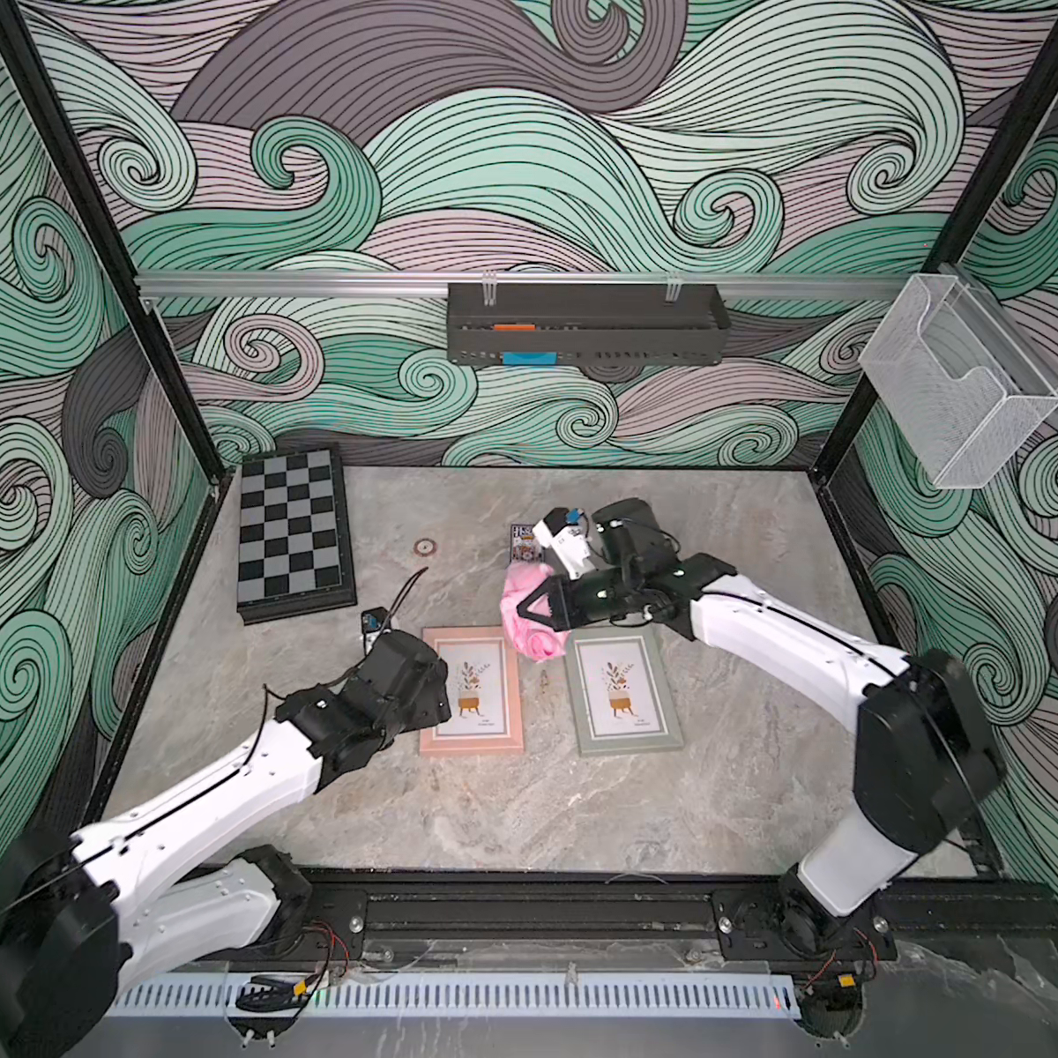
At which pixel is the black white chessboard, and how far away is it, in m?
(294, 548), 1.070 m
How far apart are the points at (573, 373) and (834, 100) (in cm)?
51.5
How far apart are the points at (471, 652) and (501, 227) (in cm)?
62.6
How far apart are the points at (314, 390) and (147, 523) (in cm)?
35.6
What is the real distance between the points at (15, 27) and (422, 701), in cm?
89.7
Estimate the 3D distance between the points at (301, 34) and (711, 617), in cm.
80.2
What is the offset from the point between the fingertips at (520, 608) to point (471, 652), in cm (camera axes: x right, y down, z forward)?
-6.9, 8.6, 13.8
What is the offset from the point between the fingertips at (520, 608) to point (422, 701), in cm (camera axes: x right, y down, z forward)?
-11.8, 9.4, -10.0
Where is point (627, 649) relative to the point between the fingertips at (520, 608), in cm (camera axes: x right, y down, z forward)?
16.7, 7.8, 12.5
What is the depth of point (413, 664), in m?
0.639
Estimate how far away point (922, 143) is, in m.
0.835
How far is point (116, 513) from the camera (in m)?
0.961
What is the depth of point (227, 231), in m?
0.922
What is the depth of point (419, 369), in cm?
111.5
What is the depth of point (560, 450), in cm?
124.4
